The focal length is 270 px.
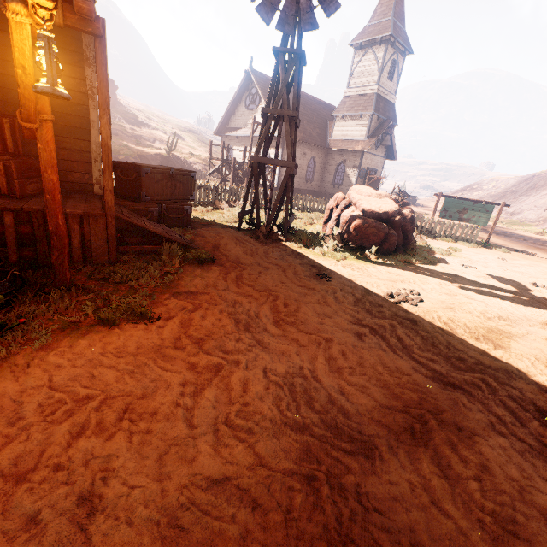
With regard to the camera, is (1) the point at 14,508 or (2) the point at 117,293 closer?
(1) the point at 14,508

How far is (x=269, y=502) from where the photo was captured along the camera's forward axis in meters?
1.83

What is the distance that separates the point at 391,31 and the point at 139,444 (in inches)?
1171

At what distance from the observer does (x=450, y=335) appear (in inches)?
177

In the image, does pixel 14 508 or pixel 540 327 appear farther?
pixel 540 327

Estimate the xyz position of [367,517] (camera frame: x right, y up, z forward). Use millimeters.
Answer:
(626, -1631, 1828)

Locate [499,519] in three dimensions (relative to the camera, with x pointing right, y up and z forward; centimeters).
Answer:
(160, -174, 194)

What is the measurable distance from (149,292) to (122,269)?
995mm

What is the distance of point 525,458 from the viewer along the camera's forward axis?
2451 millimetres

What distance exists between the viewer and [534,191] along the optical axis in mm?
46812

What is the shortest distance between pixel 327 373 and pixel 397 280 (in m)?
4.50

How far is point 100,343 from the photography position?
120 inches

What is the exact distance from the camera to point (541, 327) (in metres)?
5.29

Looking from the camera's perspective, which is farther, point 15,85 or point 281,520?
point 15,85

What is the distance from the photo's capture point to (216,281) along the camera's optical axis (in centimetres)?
511

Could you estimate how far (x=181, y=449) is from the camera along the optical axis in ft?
6.79

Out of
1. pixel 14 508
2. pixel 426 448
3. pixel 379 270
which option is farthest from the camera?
pixel 379 270

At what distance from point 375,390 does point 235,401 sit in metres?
1.54

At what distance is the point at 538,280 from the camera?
9.13 metres

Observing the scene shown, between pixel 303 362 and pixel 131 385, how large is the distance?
1833 mm

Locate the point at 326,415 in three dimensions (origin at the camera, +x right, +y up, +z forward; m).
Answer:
(0.50, -1.33, 2.56)

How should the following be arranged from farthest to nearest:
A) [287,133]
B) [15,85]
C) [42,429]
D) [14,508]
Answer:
[287,133] → [15,85] → [42,429] → [14,508]

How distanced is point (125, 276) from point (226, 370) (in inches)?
106
